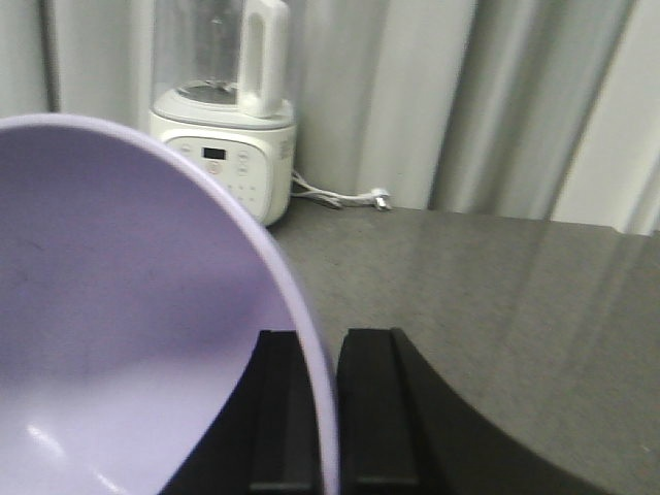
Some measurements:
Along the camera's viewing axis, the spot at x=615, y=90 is 83.3 cm out.
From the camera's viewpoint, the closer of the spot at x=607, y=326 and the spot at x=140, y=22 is the spot at x=607, y=326.
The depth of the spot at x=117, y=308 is 14.9 cm.
